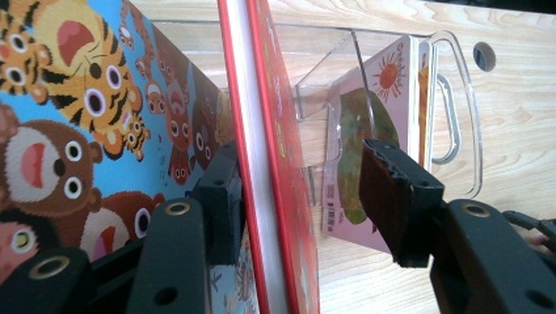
Prompt: Is the distance from the camera to pixel 140,232 smaller than the distance from the camera to pixel 16,185?
A) No B) Yes
Response: A) No

Prompt: Camera-wise, pixel 397,85 or pixel 79,58, which is closer?
A) pixel 397,85 B) pixel 79,58
Response: B) pixel 79,58

Prompt: what depth is pixel 228,128 at
A) 429 mm B) 271 mm
Response: B) 271 mm

